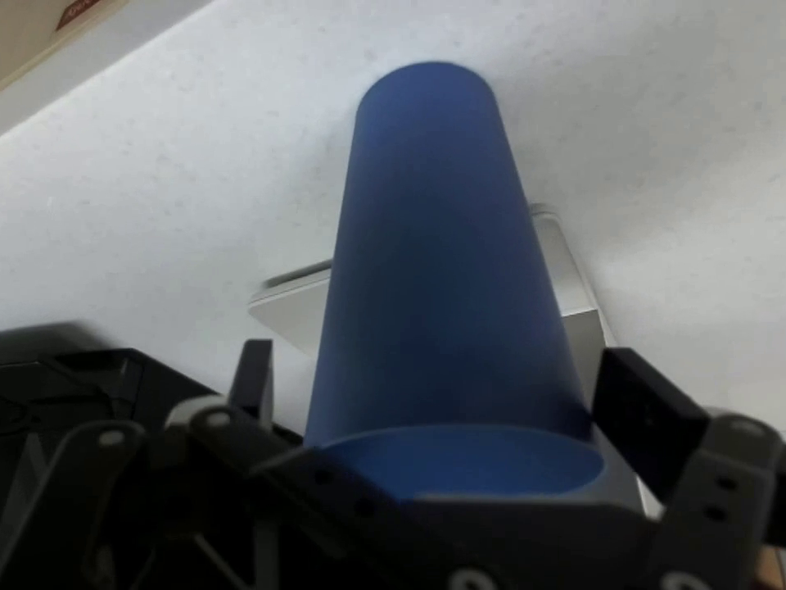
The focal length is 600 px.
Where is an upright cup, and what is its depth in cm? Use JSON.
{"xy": [444, 270], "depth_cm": 16.5}
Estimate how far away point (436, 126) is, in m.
0.204
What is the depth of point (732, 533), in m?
0.081
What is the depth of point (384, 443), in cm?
14.5
